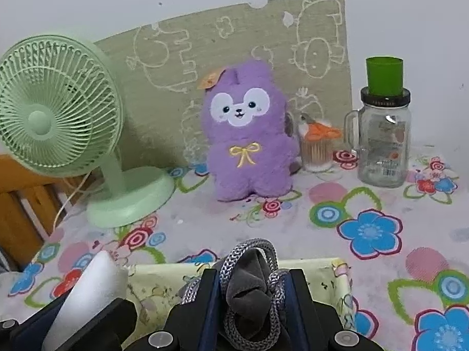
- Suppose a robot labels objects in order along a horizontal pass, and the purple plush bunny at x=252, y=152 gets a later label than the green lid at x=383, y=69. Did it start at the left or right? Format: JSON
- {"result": "right"}
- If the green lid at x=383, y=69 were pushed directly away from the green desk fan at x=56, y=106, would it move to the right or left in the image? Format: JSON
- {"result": "right"}
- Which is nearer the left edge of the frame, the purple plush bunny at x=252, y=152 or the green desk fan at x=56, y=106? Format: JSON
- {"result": "the green desk fan"}
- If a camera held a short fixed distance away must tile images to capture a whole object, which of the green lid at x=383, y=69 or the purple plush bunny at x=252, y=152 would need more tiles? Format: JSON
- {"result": "the purple plush bunny"}
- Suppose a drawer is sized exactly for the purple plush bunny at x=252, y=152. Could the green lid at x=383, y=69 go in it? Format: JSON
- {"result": "yes"}
